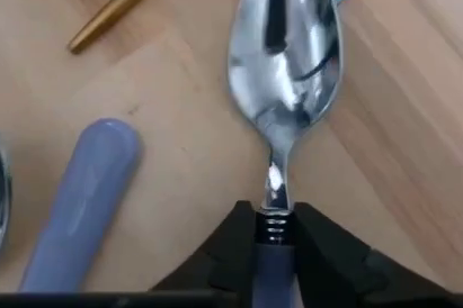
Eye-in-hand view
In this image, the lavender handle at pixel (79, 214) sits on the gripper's left.
